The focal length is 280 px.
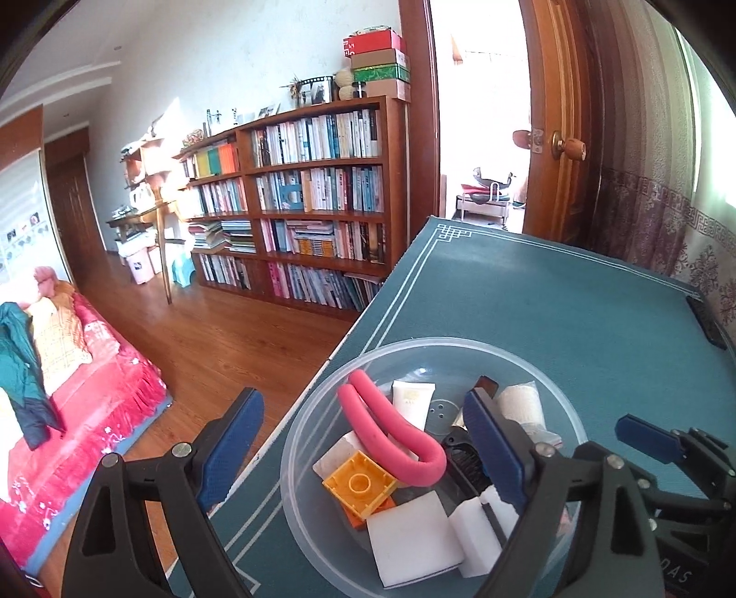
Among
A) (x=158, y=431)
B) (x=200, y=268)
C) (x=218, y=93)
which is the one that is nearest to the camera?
(x=158, y=431)

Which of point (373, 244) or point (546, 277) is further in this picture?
point (373, 244)

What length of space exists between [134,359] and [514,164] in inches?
129.10

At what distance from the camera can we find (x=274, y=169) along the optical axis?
47.58 inches

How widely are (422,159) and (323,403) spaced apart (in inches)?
46.98

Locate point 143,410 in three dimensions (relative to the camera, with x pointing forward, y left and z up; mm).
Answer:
(855, 905, -396)

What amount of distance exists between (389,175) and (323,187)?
0.360 metres

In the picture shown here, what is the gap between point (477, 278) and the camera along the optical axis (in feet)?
1.280

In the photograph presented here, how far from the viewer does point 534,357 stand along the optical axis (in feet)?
0.851

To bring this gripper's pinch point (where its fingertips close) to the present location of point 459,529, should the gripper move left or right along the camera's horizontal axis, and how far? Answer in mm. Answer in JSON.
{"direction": "right", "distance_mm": 50}

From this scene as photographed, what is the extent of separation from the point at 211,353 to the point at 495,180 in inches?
110.86

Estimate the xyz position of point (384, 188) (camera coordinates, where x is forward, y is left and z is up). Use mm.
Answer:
(1017, -83, 488)

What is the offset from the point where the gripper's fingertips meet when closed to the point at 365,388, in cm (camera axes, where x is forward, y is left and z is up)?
(7.9, -0.2, -2.1)

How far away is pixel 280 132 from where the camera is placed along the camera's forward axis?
3.662 feet

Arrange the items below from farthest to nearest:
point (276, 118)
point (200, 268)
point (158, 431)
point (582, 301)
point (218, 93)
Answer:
1. point (200, 268)
2. point (218, 93)
3. point (276, 118)
4. point (158, 431)
5. point (582, 301)

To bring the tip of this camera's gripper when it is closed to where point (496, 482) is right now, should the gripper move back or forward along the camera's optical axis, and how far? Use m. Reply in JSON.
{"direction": "back", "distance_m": 0.059}

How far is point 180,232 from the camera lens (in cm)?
179.6

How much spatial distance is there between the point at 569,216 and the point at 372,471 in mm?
875

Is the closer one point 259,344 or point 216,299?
point 259,344

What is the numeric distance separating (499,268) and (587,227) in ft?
2.639

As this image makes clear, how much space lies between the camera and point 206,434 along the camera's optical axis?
7.5 centimetres

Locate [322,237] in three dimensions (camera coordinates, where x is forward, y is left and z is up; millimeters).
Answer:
(1355, 201, 380)

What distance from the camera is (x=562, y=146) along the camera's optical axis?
1.355 ft

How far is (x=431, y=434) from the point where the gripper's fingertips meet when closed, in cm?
11.0

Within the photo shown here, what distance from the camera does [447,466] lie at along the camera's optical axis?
16.5 cm

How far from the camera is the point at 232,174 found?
1.313 metres

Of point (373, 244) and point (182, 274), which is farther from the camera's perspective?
point (182, 274)
